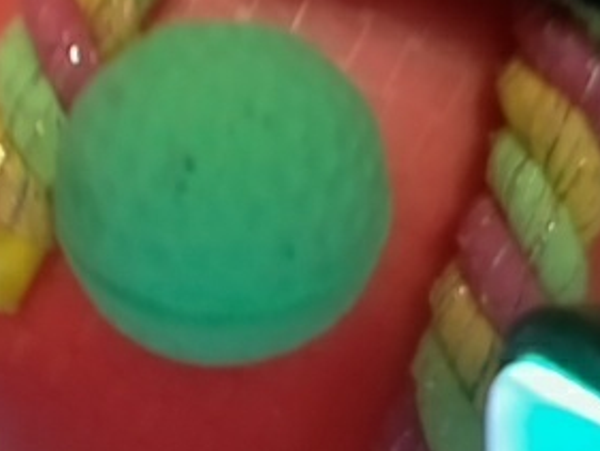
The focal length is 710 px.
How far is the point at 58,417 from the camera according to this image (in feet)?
0.357

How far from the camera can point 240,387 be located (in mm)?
110

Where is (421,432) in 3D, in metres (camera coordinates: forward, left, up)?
(0.106, -0.018, -0.030)

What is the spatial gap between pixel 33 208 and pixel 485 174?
0.215 ft

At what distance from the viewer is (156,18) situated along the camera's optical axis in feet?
0.330

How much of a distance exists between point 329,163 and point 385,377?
46 mm

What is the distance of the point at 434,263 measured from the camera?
10.8cm

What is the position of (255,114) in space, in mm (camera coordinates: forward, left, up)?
(75, 5, 12)

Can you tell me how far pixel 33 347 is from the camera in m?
0.107

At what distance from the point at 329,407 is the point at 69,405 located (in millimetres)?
40

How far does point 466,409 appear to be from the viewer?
0.104 meters

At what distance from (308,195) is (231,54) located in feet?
0.059

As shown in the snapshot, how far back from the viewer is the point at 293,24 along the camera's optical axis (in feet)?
0.337

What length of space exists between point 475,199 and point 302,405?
0.040 meters

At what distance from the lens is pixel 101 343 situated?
107 mm

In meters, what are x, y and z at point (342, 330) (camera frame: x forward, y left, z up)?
(0.109, -0.007, -0.016)

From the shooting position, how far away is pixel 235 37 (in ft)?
0.259

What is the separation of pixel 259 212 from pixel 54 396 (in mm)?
55
